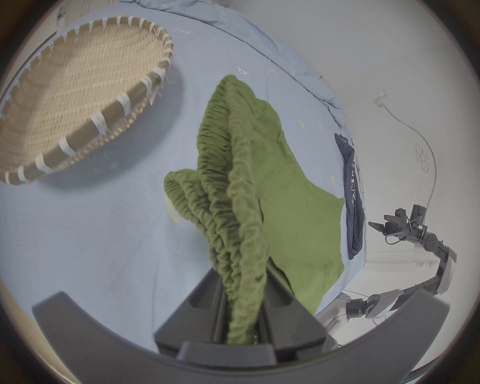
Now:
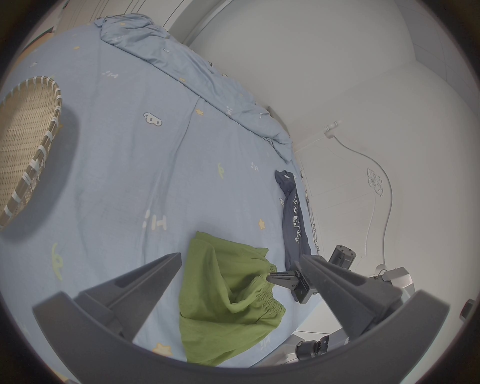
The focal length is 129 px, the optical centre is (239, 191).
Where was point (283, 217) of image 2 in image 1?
[344, 178]
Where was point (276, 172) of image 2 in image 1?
[335, 134]
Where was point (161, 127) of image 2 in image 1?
[252, 79]
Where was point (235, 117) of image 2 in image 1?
[298, 78]
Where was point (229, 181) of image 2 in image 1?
[309, 135]
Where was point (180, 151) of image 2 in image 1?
[273, 102]
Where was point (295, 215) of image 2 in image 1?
[353, 179]
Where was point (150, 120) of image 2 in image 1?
[241, 72]
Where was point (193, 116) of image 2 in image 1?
[270, 74]
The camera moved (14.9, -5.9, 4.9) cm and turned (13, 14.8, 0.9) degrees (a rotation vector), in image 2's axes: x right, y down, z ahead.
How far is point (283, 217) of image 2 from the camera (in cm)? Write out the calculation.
Same point in image 1: (344, 178)
Lens distortion: too large to triangulate
Depth by eye ≈ 56.4 cm
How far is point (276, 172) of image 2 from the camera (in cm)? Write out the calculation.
Same point in image 1: (335, 134)
Lens distortion: too large to triangulate
Depth by eye ≈ 68.2 cm
